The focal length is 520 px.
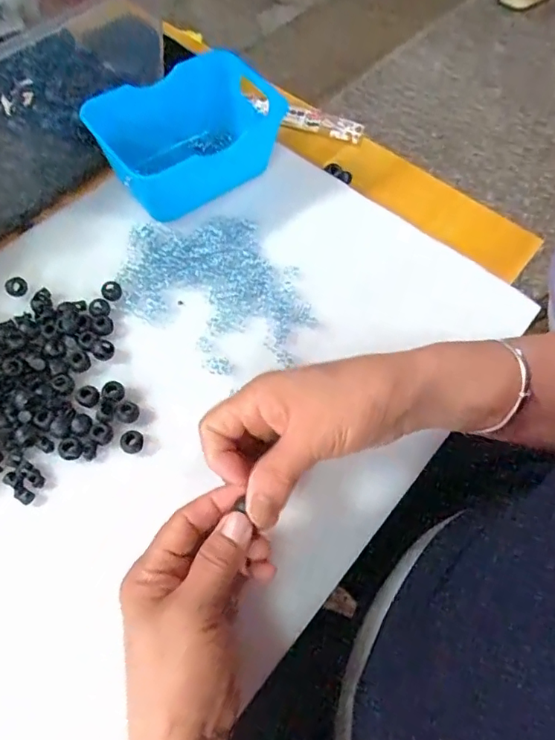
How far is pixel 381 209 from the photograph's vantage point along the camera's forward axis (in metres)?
0.465

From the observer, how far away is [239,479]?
282 millimetres

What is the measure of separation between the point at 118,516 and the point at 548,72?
5.022 feet

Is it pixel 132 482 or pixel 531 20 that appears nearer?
pixel 132 482

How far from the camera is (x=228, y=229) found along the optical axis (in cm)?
44.5

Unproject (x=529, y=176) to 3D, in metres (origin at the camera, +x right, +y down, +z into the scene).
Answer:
(0.580, -0.445, 1.186)

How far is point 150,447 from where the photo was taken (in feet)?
1.188

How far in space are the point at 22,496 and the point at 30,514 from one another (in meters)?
0.012

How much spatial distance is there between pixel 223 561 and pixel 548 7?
1622mm

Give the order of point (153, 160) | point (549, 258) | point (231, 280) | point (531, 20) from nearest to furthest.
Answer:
point (231, 280) → point (153, 160) → point (549, 258) → point (531, 20)

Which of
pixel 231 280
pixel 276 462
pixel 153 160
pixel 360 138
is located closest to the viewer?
pixel 276 462

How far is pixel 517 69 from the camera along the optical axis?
1298 mm

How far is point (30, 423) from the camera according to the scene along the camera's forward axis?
35.4cm

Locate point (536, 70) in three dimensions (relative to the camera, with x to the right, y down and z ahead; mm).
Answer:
(660, -762, 1311)

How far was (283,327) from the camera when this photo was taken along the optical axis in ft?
1.332

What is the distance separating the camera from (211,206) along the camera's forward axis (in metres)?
0.463

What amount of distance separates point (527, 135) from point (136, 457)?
1265 mm

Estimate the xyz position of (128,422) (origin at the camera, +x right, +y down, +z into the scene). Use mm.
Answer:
(-105, 37, 363)

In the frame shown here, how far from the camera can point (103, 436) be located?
1.165 feet

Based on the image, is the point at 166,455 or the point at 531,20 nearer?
the point at 166,455

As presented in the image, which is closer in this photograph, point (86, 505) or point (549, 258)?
point (86, 505)

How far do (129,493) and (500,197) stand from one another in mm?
1122

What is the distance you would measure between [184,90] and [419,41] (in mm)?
1081
